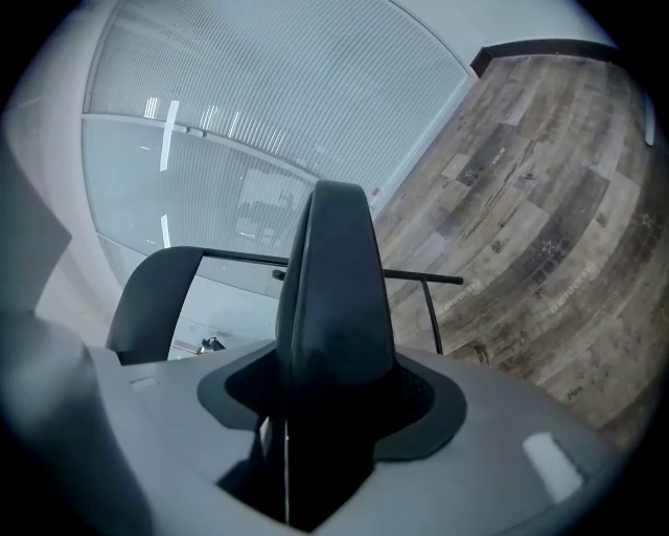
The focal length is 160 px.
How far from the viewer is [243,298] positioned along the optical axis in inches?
61.04

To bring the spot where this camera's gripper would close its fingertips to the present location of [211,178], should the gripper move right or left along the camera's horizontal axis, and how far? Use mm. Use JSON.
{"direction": "left", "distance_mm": 742}

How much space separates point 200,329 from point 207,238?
1.859 meters

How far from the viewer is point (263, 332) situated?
211.6 centimetres

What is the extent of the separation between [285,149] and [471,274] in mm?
1025

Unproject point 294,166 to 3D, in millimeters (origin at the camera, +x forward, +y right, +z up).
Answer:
(803, -224, 565)

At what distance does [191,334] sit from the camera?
6.670 feet

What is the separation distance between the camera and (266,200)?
0.924 m

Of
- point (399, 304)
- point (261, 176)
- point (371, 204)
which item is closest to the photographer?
point (399, 304)

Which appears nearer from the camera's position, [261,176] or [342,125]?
[342,125]

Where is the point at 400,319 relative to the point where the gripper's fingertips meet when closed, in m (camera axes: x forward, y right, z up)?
(0.515, 0.292, -0.174)

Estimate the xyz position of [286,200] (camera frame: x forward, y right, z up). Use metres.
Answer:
(0.946, -0.297, 0.419)

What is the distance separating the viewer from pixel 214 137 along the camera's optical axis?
0.602 metres

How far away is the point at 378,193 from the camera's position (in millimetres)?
965

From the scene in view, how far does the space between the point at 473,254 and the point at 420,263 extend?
218 millimetres

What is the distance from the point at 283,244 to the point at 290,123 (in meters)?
0.796

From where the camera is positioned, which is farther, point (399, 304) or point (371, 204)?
point (371, 204)

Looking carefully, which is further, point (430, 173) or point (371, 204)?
point (371, 204)

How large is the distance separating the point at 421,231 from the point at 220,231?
1.296 m

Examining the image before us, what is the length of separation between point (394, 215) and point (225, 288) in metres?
1.637

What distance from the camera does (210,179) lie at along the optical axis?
0.759m

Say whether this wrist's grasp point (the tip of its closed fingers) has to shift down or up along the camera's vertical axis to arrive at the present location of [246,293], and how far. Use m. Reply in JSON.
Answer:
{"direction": "down", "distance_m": 0.231}

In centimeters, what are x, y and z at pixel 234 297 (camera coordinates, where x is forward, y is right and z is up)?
(152.3, -106.1, -34.1)

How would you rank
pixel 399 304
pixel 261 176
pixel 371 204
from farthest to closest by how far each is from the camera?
pixel 371 204 > pixel 261 176 > pixel 399 304

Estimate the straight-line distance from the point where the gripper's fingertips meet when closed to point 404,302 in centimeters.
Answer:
62.4

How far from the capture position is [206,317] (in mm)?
1727

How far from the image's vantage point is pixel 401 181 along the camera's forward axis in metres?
0.891
